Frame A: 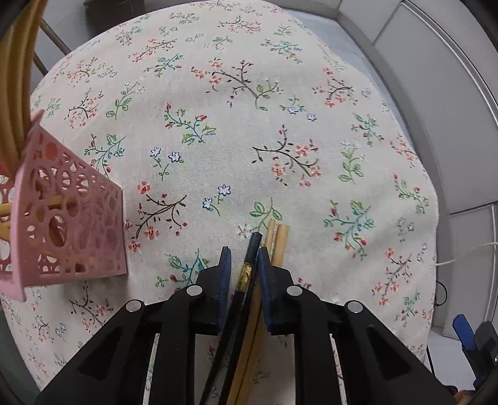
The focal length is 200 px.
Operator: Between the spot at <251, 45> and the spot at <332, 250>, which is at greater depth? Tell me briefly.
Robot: the spot at <251, 45>
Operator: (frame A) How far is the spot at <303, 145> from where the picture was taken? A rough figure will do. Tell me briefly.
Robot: Roughly 16cm from the viewpoint.
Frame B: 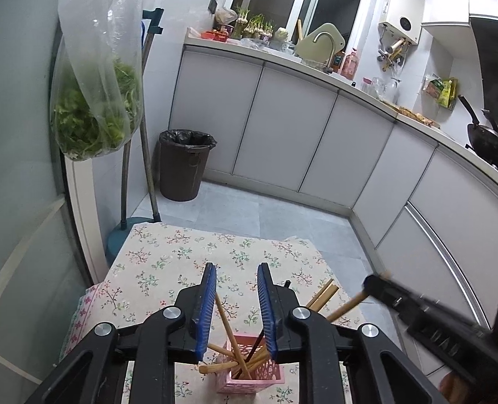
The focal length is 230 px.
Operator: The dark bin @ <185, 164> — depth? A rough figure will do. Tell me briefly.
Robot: Roughly 99cm from the viewpoint.
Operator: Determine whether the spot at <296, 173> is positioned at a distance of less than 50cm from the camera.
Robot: no
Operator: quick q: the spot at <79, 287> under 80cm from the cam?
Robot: yes
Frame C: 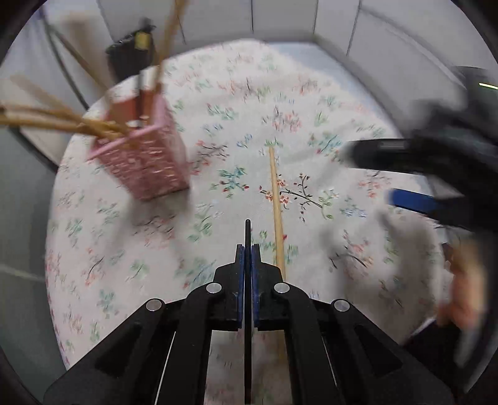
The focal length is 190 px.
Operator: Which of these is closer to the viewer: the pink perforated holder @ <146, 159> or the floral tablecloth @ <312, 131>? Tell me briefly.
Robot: Pretty sure it's the pink perforated holder.
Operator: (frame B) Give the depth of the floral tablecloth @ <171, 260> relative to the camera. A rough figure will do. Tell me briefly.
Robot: 46cm, roughly.
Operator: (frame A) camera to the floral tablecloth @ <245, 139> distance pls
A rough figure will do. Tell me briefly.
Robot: It's about 15cm away.
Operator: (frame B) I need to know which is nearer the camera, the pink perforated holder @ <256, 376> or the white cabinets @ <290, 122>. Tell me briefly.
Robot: The pink perforated holder is the nearer one.
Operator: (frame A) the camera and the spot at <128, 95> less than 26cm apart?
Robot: yes
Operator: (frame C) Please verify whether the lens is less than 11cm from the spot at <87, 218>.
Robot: no
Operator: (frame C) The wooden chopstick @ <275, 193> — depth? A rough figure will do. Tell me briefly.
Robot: Roughly 21cm.
